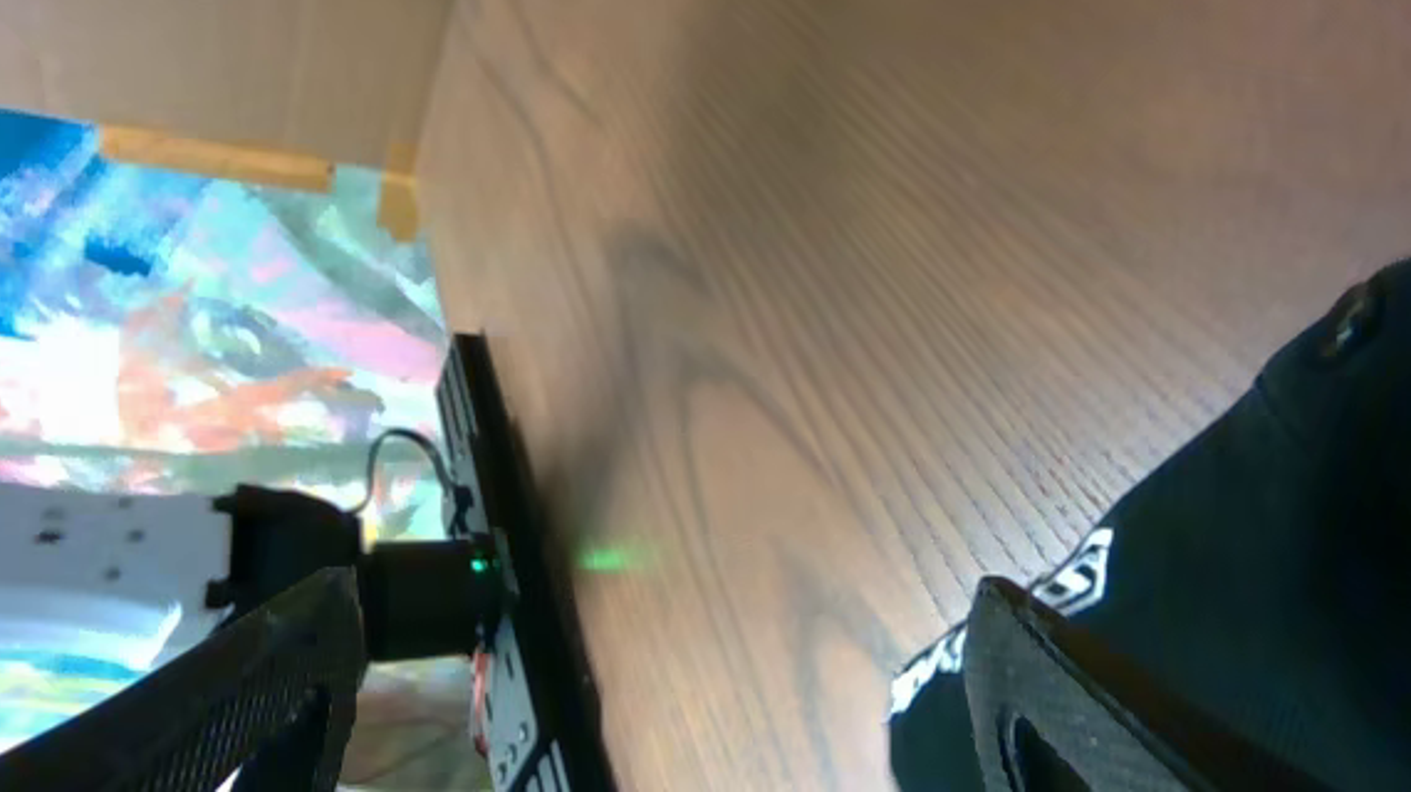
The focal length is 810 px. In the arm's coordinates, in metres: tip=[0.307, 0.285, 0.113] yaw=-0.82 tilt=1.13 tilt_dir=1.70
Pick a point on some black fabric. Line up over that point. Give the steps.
Black fabric: pixel (1281, 605)
Spot straight below the gripper: (1113, 576)
Gap right in the picture ≈ 0.028 m
Gap up in the picture ≈ 0.001 m
Picture right, in the arm's axes = (cos(yaw), sin(yaw)) = (cos(-0.82), sin(-0.82)) = (0.682, -0.731)
Picture up, in the arm's axes = (-sin(yaw), cos(yaw)) = (0.731, 0.682)
Move = gap right × picture right + gap up × picture up = 0.028 × (0.682, -0.731) + 0.001 × (0.731, 0.682) = (0.020, -0.020) m
Target = tip + move = (0.307, 0.285) + (0.020, -0.020) = (0.327, 0.265) m
Distance to move = √(0.020² + (-0.020)²) = 0.028 m
Lined up before moving (within 0.02 m)? 0.028 ≥ 0.02, so no
